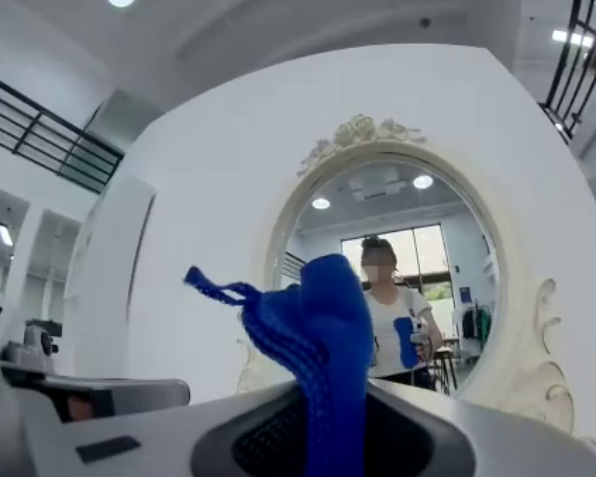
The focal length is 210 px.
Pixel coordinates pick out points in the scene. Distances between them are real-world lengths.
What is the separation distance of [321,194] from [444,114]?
14.44 inches

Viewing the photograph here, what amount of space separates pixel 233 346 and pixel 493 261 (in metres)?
0.551

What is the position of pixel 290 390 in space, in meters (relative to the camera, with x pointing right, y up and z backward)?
(-0.005, -0.065, -0.078)

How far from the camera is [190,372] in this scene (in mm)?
494

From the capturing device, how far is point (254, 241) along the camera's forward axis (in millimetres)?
518

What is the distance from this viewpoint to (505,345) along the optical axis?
190mm

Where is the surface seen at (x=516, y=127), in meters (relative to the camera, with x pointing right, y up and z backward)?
(0.483, 0.286, -0.314)

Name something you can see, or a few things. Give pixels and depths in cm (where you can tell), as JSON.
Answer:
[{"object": "mirror", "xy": [390, 277]}, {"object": "cloth", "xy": [320, 384], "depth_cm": 7.5}]

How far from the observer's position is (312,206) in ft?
1.743

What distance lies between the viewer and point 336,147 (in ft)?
1.585

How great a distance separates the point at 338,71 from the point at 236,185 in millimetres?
581

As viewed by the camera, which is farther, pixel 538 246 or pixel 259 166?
pixel 259 166

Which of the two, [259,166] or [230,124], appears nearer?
[259,166]

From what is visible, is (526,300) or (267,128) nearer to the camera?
(526,300)

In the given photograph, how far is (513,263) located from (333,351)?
1.112ft

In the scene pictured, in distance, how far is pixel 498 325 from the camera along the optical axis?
0.709 ft

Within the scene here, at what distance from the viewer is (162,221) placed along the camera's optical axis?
909mm

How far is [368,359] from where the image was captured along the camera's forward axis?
7.8cm
